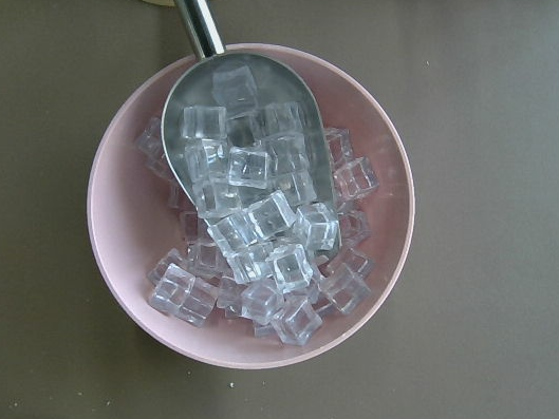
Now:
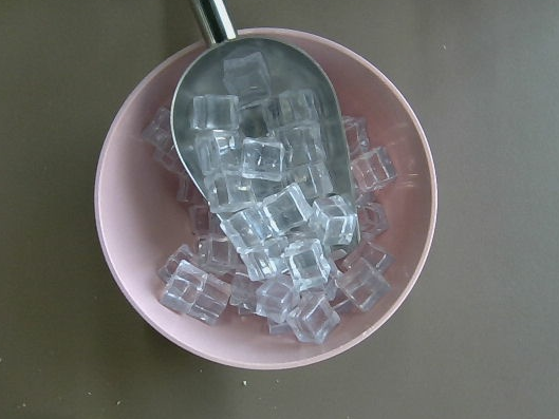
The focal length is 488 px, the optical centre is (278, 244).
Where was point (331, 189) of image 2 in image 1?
[314, 197]
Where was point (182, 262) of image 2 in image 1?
[170, 265]
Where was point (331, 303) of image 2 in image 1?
[313, 306]
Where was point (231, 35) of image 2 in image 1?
[220, 50]
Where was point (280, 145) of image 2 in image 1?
[265, 154]
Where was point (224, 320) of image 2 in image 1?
[211, 322]
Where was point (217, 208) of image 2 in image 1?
[204, 213]
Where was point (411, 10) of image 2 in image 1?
[395, 27]
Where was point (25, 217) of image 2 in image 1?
[21, 222]
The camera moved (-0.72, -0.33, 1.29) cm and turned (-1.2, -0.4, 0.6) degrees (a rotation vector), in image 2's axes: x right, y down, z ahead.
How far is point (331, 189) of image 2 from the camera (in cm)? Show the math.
Match in image 1: (314, 197)
Lens distortion: small
Corrected for the turn = (314, 197) rotated by (1.2, 0.4, -0.6) degrees = (317, 186)
Parallax in x = 317 − 331 = -14 px
Pixels from centre = 317 − 278 = 39 px
Depth = (focal length × move right − pixels from centre × move ahead) ÷ parallax = (488 × (-0.72) − 39 × 1.29) ÷ (-14) = (-351.36 − 50.31) ÷ (-14) = -401.67 ÷ (-14) = 28.7 cm
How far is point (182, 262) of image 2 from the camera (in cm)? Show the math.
Match in image 1: (170, 265)
Lens distortion: small
Corrected for the turn = (170, 265) rotated by (1.2, 0.4, -0.6) degrees = (174, 256)
Parallax in x = 174 − 182 = -8 px, too small to triangulate
Depth ≈ 31.5 cm
